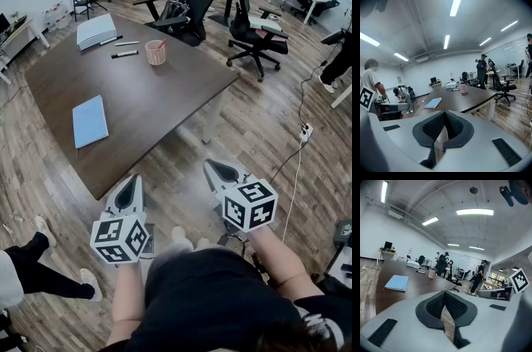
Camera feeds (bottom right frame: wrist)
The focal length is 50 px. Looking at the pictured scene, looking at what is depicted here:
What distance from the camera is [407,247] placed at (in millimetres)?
3058

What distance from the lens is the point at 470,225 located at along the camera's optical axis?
2753 millimetres

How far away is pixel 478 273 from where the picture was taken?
209.7cm

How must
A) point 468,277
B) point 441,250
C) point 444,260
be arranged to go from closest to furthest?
point 444,260 < point 468,277 < point 441,250

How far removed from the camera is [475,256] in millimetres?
4838

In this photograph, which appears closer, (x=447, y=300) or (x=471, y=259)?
(x=447, y=300)

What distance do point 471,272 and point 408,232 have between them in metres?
6.359

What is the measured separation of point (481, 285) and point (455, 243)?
5268 millimetres

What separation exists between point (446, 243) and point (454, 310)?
6267 mm

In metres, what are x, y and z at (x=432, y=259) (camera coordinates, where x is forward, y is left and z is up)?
(5.307, 1.498, 0.744)

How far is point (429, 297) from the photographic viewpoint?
77 mm

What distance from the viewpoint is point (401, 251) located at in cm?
271.2

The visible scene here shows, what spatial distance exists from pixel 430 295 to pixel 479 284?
17.083 feet

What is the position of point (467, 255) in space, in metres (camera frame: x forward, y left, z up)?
(5.208, -2.265, 1.140)

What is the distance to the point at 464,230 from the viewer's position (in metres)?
3.396

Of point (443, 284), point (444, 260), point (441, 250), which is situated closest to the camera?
point (443, 284)

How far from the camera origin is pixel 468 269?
4913 millimetres

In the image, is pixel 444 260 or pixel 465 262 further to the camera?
pixel 465 262

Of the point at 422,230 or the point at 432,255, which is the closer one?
the point at 422,230

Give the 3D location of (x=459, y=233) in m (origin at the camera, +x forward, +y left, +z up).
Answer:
(3.968, -1.186, 2.895)

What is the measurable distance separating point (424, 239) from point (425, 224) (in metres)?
1.711

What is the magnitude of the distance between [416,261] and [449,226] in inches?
149.31

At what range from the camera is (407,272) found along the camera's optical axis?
0.570 m
